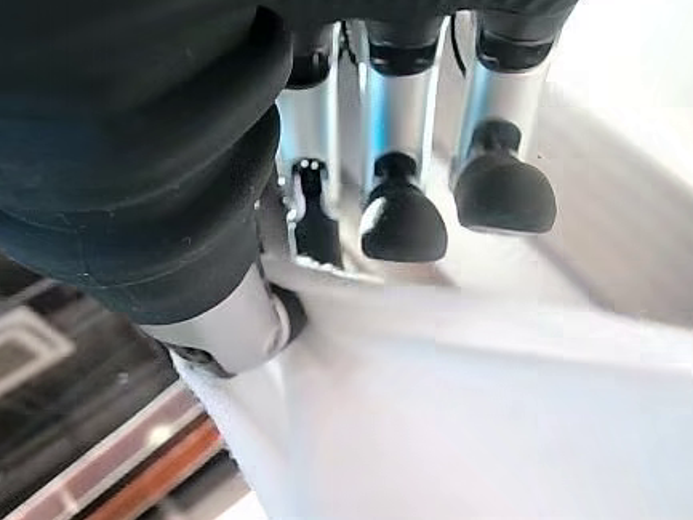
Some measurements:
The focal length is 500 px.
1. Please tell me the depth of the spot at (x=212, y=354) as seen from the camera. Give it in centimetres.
~12.2 centimetres
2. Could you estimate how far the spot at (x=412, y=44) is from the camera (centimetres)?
~13.0 centimetres
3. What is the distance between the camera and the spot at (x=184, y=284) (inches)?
~3.5 inches
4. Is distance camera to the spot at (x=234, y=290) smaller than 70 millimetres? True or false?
False
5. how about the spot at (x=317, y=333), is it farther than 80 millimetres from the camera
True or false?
True
